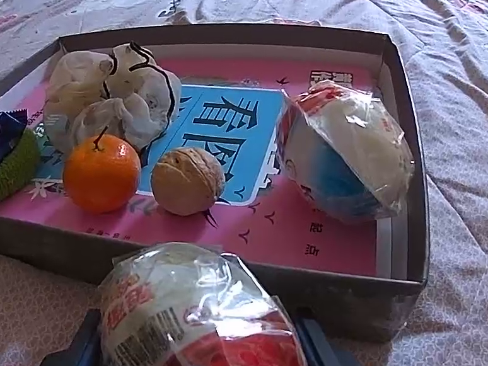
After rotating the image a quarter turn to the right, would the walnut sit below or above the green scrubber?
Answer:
below
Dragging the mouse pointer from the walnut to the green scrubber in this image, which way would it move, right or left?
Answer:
left
